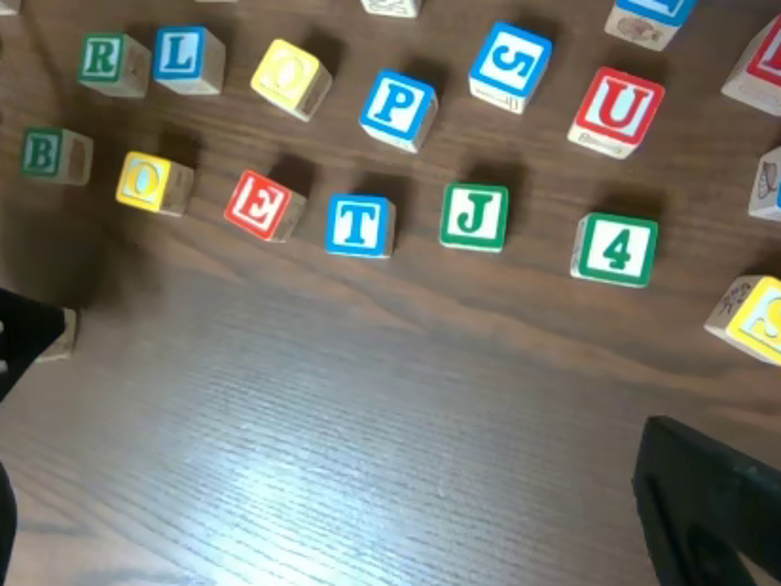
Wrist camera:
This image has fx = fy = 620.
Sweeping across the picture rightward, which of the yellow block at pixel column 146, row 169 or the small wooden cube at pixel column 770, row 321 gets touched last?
the small wooden cube
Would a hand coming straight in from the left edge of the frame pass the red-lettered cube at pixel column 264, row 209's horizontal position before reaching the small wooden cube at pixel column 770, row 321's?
yes
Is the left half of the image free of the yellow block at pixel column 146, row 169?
no
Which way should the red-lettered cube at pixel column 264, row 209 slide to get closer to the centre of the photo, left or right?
right
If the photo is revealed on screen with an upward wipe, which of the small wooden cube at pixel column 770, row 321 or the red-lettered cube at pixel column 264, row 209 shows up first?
the small wooden cube
